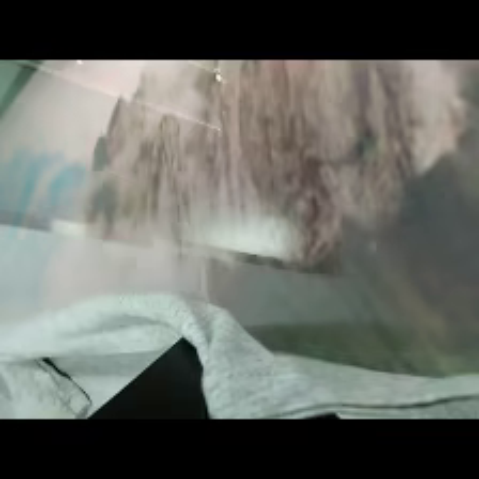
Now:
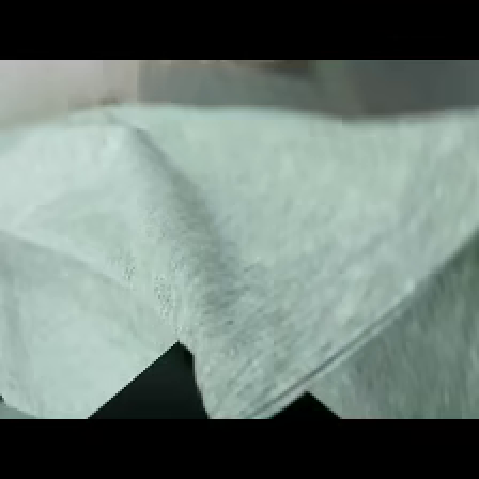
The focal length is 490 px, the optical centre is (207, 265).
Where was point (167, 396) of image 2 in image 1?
on the gripper
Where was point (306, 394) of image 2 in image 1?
on the gripper
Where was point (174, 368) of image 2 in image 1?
on the gripper
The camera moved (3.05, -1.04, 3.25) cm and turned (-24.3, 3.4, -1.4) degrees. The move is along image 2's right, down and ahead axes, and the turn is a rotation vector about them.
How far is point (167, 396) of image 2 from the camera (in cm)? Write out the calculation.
Same point in image 1: it moves with the camera, so can't triangulate
Depth: about 12.9 cm
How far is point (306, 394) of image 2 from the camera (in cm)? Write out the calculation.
Same point in image 1: it moves with the camera, so can't triangulate
Depth: about 13.1 cm
